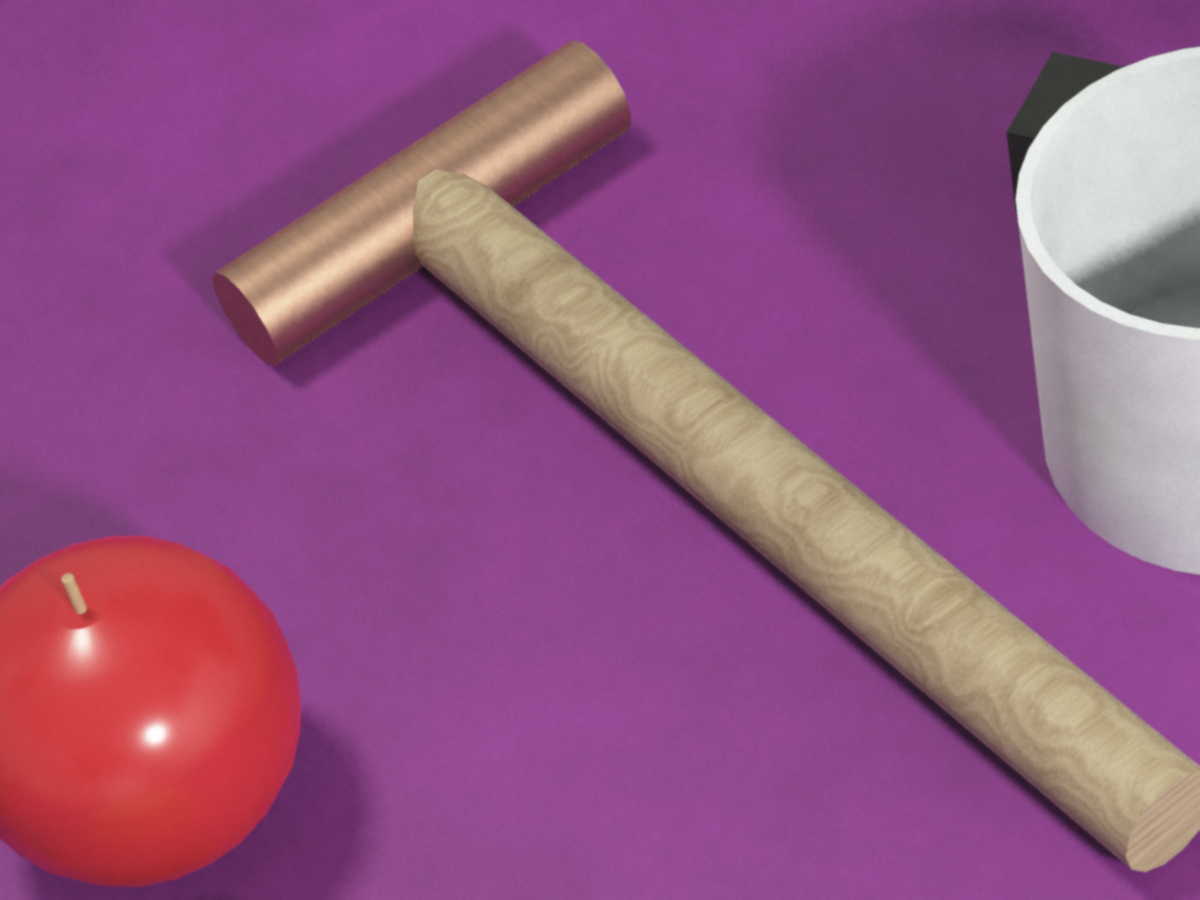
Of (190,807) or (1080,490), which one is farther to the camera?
(1080,490)

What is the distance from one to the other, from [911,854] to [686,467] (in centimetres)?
10.9

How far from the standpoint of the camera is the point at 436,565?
2.739ft

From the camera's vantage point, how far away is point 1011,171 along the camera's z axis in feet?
2.85

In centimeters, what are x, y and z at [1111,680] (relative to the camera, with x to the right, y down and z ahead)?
(11.0, 5.0, 78.1)

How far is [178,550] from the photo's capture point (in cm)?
77.0

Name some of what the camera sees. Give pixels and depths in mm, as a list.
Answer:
- hammer (704, 435): 815 mm

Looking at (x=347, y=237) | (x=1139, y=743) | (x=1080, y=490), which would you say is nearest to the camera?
(x=1139, y=743)

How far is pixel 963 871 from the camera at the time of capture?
75.5 centimetres

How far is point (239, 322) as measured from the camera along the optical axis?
885 millimetres

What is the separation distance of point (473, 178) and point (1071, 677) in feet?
0.71

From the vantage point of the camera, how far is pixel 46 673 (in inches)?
29.27

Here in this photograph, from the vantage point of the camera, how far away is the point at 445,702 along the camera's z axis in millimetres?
808

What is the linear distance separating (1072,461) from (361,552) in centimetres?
16.6

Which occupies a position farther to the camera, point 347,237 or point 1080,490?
point 347,237

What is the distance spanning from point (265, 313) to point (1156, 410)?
22.6 centimetres

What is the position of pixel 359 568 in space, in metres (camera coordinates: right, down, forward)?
(-0.056, 0.027, 0.838)

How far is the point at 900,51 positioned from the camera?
0.92 m
